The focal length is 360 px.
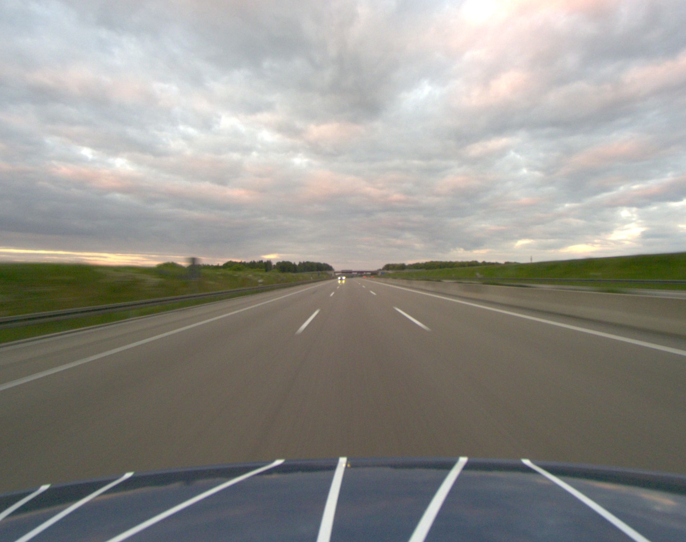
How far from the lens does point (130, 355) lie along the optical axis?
26.4 ft

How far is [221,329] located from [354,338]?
495 cm

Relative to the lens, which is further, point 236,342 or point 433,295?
point 433,295

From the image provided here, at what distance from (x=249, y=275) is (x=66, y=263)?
3056cm

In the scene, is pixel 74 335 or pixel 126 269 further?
pixel 126 269

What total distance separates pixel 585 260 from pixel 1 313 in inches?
2265

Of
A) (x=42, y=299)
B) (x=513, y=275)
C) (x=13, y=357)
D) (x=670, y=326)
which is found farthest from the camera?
(x=513, y=275)

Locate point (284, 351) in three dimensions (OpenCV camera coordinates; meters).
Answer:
(-1.31, 1.80, 7.88)

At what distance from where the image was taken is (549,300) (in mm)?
12552

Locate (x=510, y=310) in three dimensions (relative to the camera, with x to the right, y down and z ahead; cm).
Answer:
(679, 162, 1444)

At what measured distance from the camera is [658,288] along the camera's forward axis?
2935cm

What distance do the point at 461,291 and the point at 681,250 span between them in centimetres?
3043

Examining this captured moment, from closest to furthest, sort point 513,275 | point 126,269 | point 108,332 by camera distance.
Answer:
point 108,332 → point 126,269 → point 513,275

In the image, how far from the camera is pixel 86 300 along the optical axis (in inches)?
675

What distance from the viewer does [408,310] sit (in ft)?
52.0

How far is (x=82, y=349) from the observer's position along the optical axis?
8.91m

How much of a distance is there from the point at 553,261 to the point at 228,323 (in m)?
57.9

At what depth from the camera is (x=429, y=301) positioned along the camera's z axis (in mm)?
20402

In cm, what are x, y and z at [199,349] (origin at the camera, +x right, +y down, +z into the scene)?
(-343, 189, 847)

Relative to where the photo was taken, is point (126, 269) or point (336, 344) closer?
point (336, 344)

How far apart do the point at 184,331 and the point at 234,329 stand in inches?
66.7

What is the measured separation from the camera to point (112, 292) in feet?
63.5

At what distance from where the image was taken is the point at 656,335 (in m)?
7.89
